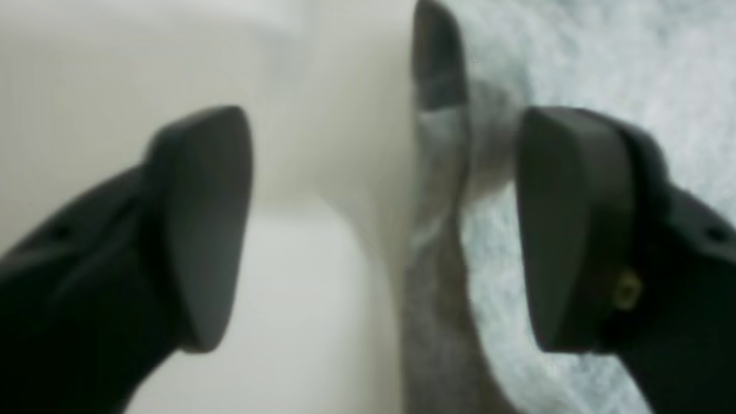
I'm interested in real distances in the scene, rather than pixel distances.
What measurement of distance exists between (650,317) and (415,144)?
0.231 feet

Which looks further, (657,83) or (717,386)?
(657,83)

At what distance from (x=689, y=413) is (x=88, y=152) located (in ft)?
0.40

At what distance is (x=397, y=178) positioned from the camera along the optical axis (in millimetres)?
136

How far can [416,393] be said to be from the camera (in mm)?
137

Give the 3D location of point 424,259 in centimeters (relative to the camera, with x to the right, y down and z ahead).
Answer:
(1.3, 1.2, 12.9)

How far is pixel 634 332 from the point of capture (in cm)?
8.2

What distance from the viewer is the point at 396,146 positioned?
0.14m

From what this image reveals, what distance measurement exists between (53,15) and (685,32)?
146mm

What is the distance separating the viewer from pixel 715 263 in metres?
0.07

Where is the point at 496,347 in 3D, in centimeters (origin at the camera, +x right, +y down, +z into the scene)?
(2.8, 3.1, 12.6)

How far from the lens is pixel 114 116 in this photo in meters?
0.13

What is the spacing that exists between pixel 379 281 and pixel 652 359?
0.225 ft

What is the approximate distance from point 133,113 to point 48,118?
0.057 ft

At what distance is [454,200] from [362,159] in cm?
2.5

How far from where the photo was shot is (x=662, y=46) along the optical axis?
131 mm

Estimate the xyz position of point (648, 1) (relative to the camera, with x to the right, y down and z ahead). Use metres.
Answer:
(0.069, -0.050, 0.134)

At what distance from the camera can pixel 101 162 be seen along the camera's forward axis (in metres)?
0.13

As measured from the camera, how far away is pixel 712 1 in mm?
139

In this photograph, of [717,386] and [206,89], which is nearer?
[717,386]

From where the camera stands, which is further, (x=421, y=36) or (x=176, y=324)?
(x=421, y=36)
